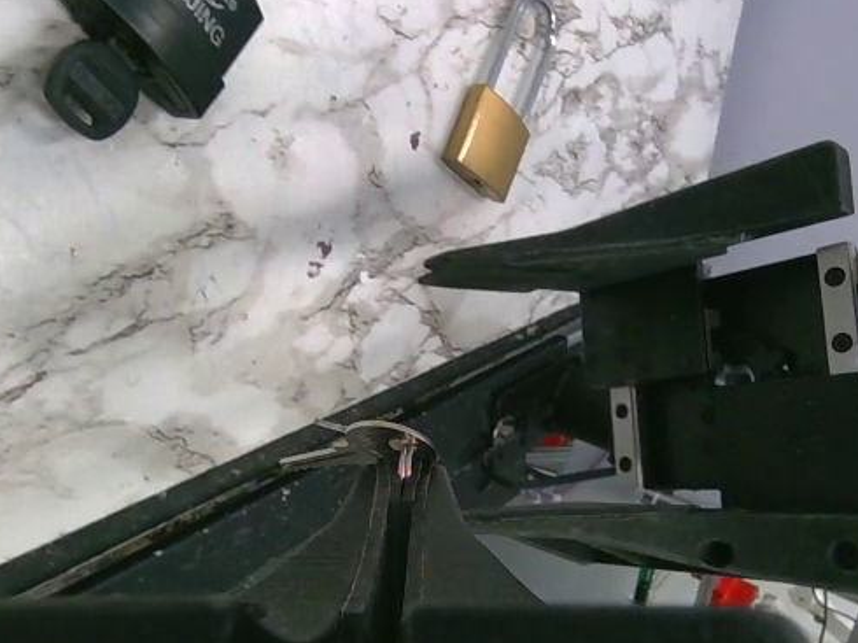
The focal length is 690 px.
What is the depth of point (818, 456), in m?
0.198
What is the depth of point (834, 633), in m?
0.825
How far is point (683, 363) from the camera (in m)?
0.229
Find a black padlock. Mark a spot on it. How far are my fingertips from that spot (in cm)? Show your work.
Where the fingertips would meet: pixel (407, 477), depth ≈ 14.9 cm
Black padlock: pixel (165, 23), depth ≈ 21.5 cm
Forward = object depth − fingertip depth = 21.5 − 14.9 = 6.6 cm
Right of the fingertips ≈ -8.0 cm
Down from the fingertips ≈ -13.5 cm
Distance = √(forward² + right² + down²) = √(6.6² + (-8.0)² + (-13.5)²) = 17.0 cm
